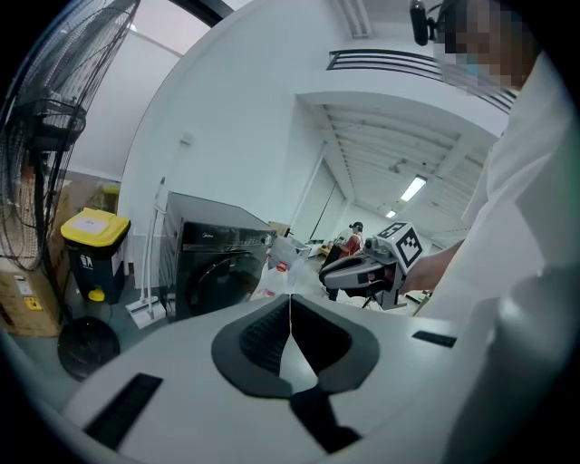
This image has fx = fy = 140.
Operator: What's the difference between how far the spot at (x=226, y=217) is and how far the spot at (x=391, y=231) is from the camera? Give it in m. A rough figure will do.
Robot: 0.5 m
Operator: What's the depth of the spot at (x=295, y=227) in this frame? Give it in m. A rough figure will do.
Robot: 3.0 m
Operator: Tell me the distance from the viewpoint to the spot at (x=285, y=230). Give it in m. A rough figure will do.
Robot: 2.4 m
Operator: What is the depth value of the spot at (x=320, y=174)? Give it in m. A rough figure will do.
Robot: 2.8 m
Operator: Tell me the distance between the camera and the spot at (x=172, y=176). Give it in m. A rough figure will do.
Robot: 0.8 m
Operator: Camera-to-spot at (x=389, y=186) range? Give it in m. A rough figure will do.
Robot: 2.9 m
